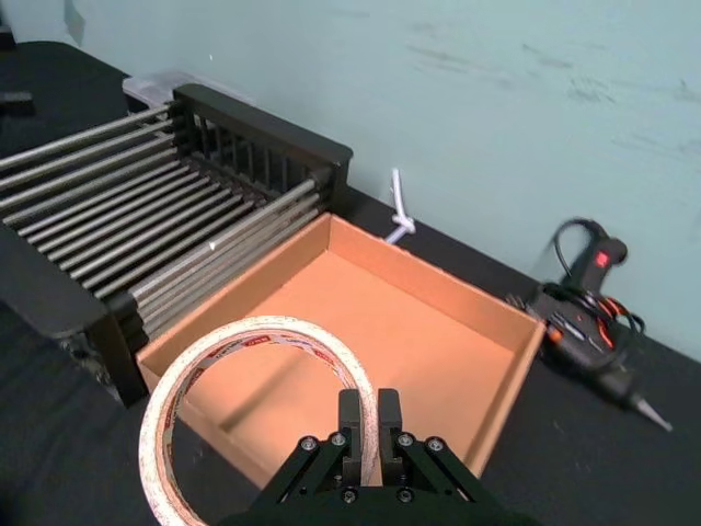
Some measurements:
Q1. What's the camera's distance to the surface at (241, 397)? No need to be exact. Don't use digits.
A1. Twenty-nine centimetres

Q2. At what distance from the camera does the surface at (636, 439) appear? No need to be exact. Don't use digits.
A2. Thirty centimetres

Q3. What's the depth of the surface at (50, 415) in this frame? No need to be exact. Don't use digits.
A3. Twenty-seven centimetres

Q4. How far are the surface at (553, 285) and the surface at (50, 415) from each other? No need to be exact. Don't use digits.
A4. Thirty-seven centimetres

